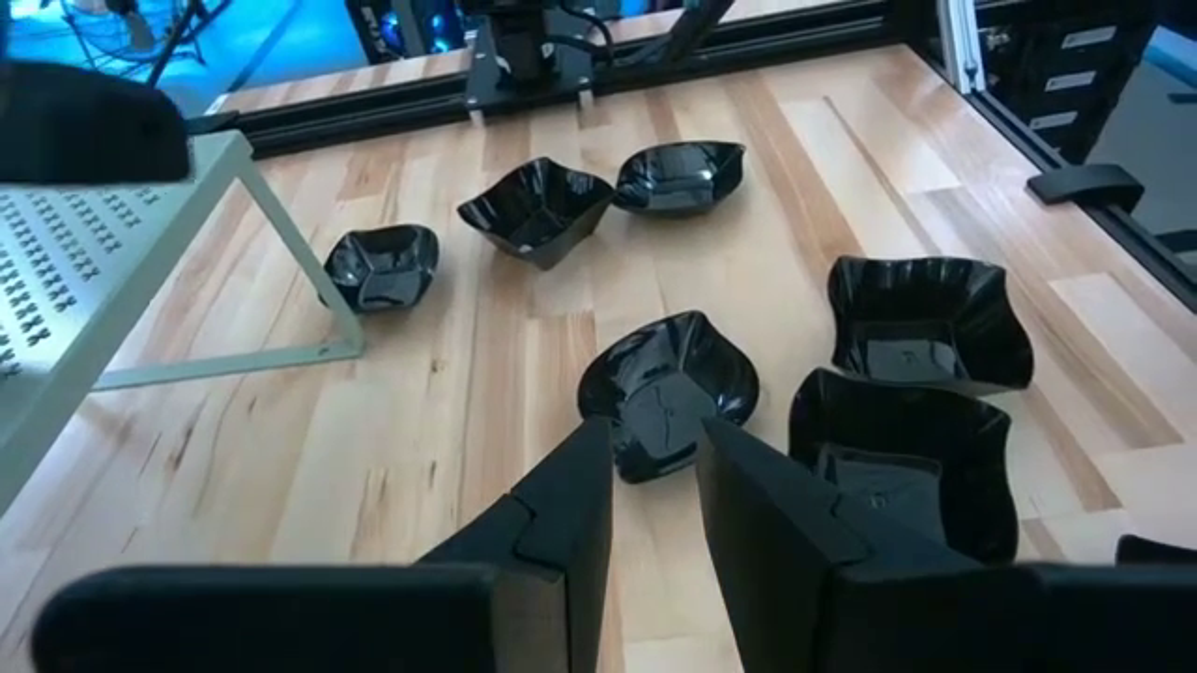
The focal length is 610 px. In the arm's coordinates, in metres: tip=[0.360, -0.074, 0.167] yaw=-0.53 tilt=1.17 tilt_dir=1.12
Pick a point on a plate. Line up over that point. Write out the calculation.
Plate: at (670, 389)
Going straight down, the gripper lands: below the image
Error right in the image ≈ -0.003 m
Error up in the image ≈ 0.144 m
Image right, in the arm's axes = (cos(yaw), sin(yaw)) = (cos(-0.53), sin(-0.53)) = (0.863, -0.506)
Image up, in the arm's axes = (-sin(yaw), cos(yaw)) = (0.506, 0.863)
Move = error right · image right + error up · image up = -0.003 · (0.863, -0.506) + 0.144 · (0.506, 0.863) = (0.070, 0.126) m
Goal = tip + move = (0.360, -0.074) + (0.070, 0.126) = (0.430, 0.052) m
Length of the move = √(0.070² + 0.126²) = 0.144 m
Lined up already (within 0.02 m)? 0.144 ≥ 0.02, so no
